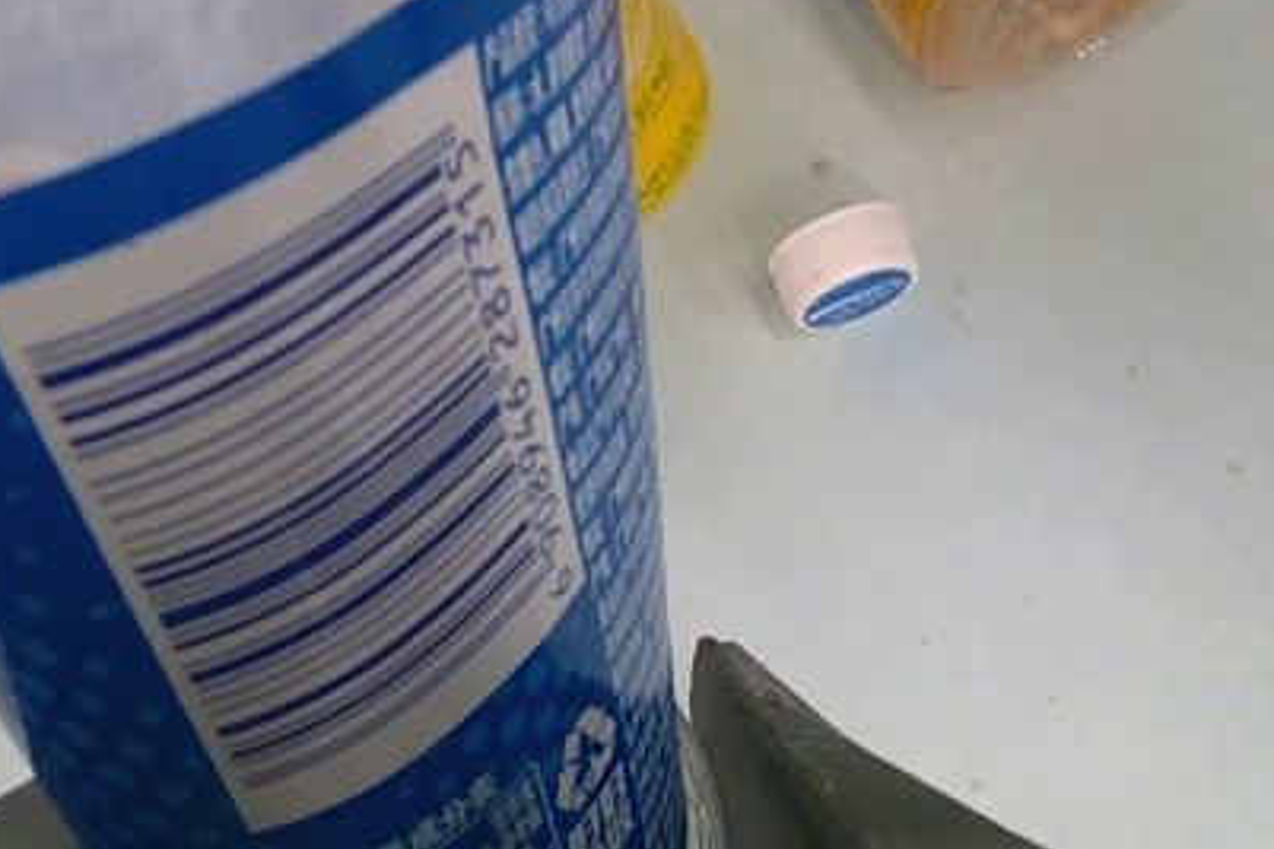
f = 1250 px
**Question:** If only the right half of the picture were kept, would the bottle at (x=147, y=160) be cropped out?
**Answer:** yes

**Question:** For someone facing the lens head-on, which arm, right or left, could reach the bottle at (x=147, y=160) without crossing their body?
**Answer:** right

